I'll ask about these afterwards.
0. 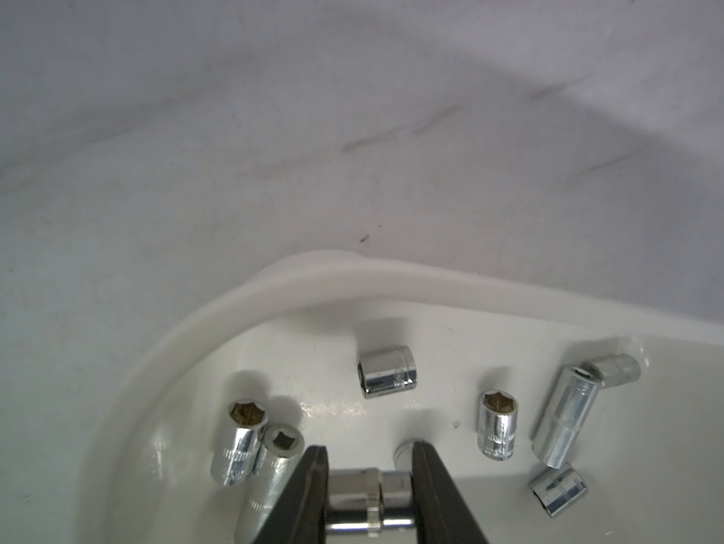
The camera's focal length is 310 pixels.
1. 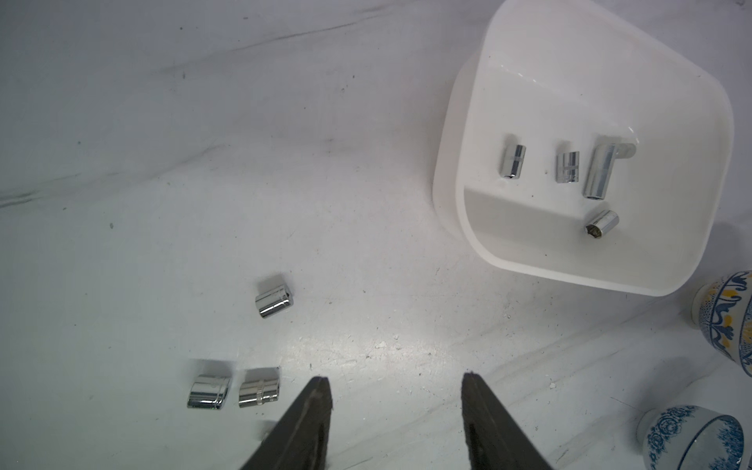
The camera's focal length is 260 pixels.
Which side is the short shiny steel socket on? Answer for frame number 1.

Right.

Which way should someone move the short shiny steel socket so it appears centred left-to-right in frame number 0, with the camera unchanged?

Right.

